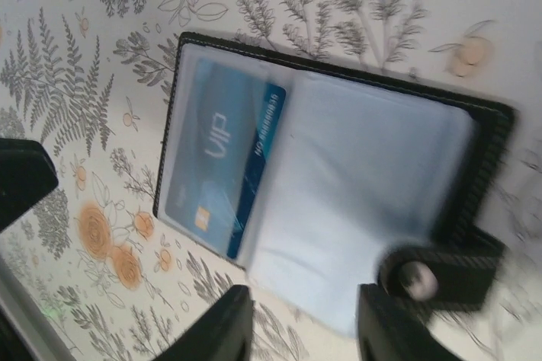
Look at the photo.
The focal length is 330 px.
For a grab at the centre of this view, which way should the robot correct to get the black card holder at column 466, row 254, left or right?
right
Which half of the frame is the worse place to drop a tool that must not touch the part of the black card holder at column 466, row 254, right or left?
right
